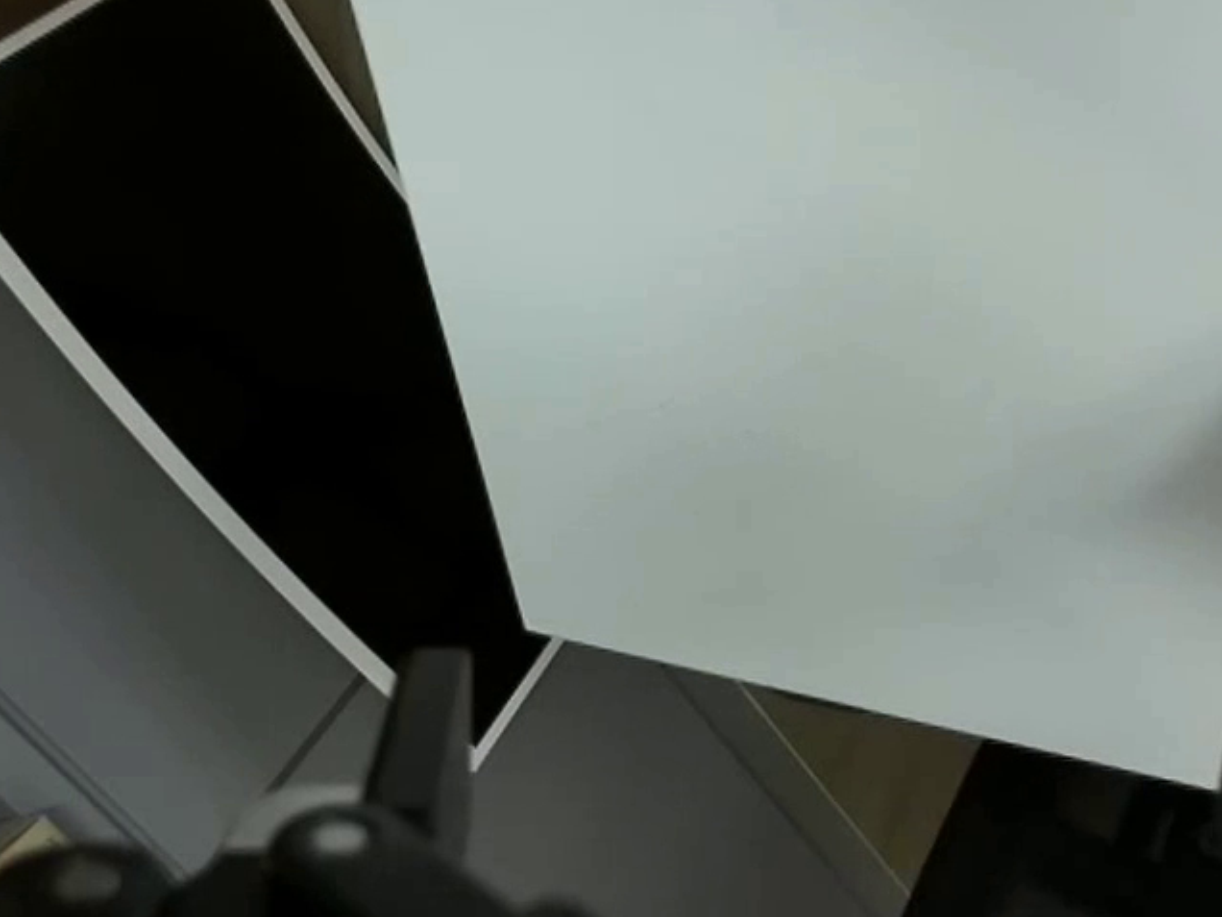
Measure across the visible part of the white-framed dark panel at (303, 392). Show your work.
Actual size ≈ 80.0 cm
Edges: (49, 13), (516, 709)
Size in the image = √((516 - 49)² + (709 - 13)²) = 838 px
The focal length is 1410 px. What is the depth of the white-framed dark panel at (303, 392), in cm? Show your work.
Distance from the camera = focal length × actual size / size in the image = 1410 × 80.0 / 838 = 134.6 cm
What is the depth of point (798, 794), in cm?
203.4
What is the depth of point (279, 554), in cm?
132.8
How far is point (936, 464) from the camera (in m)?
0.589
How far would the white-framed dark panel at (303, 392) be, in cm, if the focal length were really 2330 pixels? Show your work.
Distance from the camera = focal length × actual size / size in the image = 2330 × 80.0 / 838 = 222.4 cm
